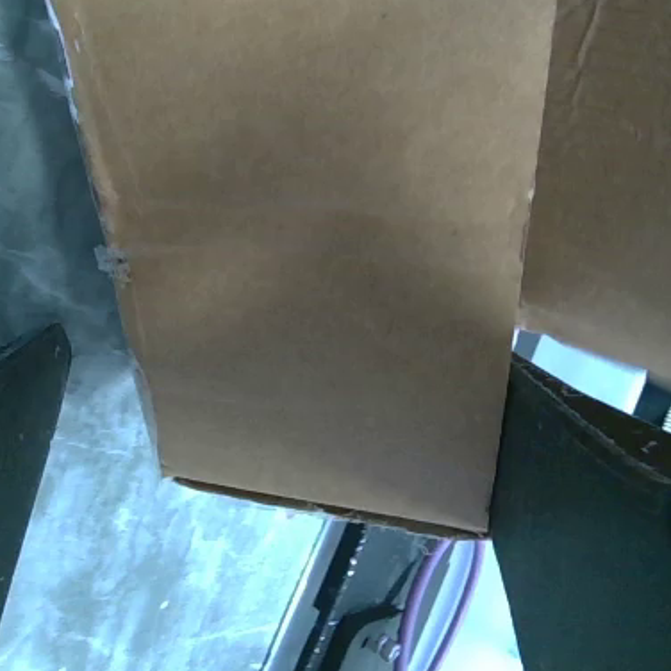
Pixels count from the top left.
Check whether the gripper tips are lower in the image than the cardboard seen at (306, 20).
Yes.
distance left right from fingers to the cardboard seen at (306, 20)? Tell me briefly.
Maybe 0.8 centimetres to the right.
